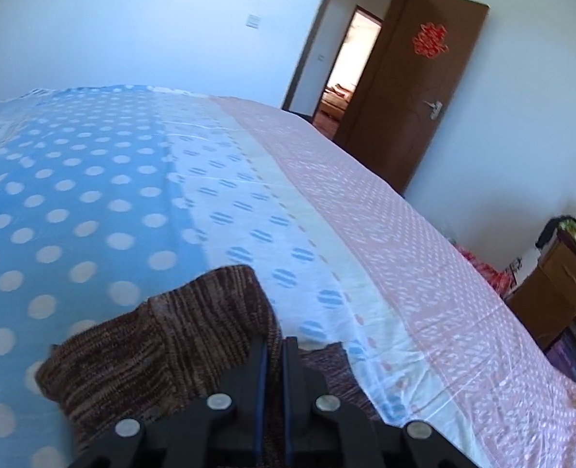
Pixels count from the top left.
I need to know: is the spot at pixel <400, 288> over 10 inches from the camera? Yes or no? Yes.
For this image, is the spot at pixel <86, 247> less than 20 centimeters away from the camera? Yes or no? No.
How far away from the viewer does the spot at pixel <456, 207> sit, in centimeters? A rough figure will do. Looks like 191 centimeters.
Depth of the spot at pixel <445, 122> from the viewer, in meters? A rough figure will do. About 1.93 meters.
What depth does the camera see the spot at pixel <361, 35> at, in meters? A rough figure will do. Around 3.57 meters.
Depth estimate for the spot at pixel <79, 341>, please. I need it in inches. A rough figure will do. Approximately 6 inches.
